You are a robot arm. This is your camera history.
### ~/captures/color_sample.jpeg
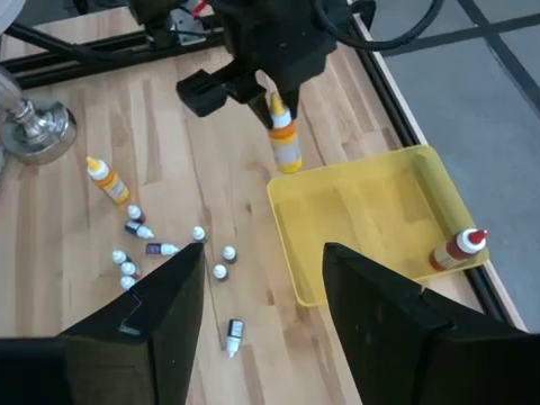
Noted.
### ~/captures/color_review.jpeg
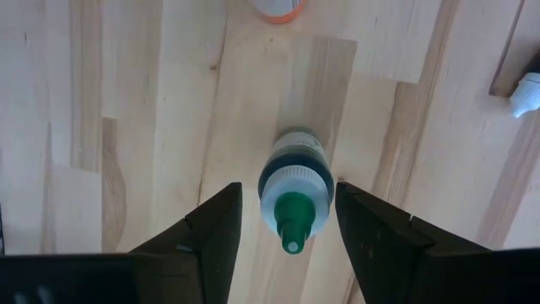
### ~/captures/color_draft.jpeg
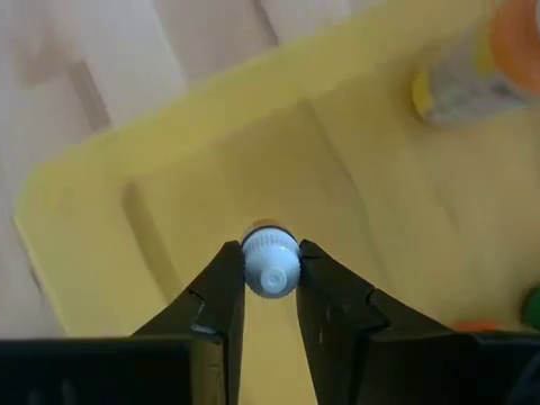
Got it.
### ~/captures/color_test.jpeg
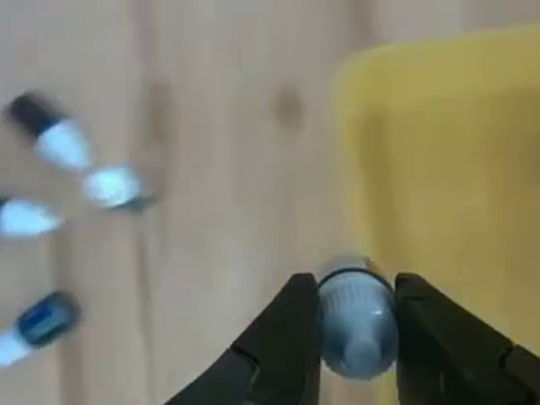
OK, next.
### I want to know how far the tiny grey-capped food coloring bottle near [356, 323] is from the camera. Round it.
0.09 m

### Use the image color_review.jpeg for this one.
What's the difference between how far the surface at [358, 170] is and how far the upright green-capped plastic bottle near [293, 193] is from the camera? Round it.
0.09 m

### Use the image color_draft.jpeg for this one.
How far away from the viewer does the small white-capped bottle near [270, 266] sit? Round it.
0.10 m

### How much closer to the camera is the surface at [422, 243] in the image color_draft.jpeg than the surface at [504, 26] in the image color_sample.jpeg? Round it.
1.78 m

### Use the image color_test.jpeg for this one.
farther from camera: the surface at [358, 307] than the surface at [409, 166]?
no

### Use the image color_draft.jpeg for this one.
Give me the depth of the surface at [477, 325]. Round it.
0.19 m

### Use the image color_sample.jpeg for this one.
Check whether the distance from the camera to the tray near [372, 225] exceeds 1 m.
no

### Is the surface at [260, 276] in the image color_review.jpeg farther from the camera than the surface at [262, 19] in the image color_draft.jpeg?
yes

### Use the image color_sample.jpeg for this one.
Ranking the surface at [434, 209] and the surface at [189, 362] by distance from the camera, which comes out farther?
the surface at [434, 209]

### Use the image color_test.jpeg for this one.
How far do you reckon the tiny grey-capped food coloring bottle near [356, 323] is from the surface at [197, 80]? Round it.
0.22 m

